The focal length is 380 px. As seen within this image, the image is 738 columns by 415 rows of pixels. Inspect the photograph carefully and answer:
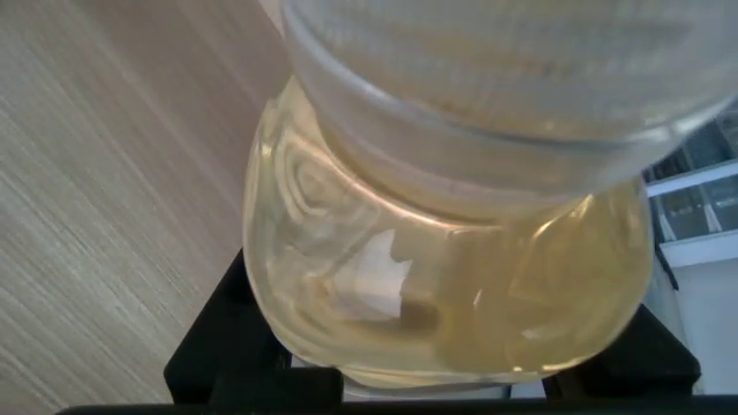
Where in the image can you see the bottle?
(449,241)

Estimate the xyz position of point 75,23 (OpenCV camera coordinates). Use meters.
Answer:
(-0.254, -0.159, 0.327)

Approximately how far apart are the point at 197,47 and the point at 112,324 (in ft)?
0.973

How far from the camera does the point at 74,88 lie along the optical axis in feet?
1.018

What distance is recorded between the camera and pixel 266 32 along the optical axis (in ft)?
1.671

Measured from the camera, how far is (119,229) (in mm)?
301

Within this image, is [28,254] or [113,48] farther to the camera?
[113,48]

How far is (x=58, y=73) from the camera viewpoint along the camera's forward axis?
30.5cm

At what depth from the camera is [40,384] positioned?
0.243 metres

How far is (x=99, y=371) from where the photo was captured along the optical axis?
0.266 metres

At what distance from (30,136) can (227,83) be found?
0.646ft

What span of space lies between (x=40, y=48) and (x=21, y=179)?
11.4cm

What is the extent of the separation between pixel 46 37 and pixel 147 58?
0.076 meters

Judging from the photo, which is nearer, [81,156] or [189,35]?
[81,156]

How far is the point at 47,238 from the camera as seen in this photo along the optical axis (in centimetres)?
26.7

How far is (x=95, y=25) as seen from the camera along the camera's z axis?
34.0cm

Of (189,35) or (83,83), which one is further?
(189,35)

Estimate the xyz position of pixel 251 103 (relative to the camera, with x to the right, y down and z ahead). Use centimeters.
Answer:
(-13.7, -12.2, 44.8)
